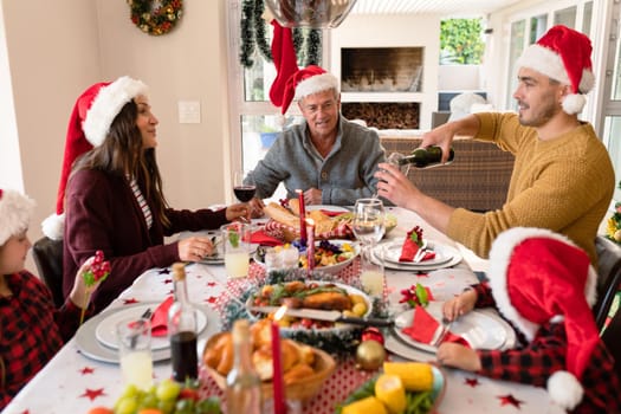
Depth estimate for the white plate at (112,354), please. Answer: 165 centimetres
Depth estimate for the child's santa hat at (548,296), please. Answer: 159 centimetres
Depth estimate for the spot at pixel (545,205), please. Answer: 215 centimetres
